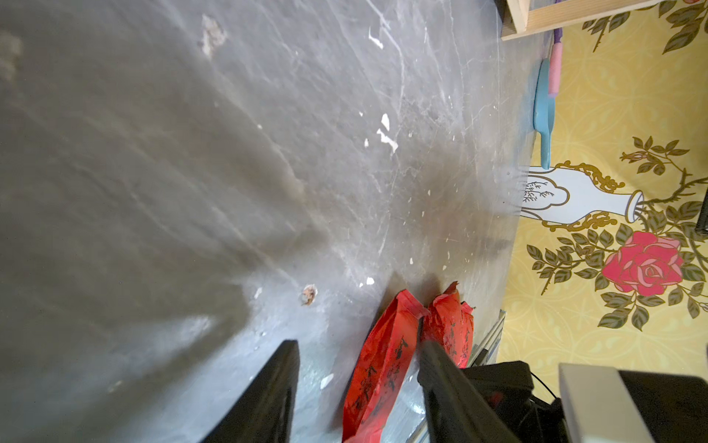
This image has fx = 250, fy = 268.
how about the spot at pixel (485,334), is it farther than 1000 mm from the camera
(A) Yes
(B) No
B
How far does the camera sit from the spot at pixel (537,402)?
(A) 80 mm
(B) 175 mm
B
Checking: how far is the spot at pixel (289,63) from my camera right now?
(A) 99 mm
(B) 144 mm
A
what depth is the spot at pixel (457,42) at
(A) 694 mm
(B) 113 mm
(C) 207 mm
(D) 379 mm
C
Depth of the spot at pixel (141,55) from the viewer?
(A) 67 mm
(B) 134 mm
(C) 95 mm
A
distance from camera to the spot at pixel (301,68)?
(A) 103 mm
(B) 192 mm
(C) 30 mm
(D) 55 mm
A
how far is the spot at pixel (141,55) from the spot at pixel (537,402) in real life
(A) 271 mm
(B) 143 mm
A
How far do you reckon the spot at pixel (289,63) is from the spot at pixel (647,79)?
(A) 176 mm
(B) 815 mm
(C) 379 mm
B
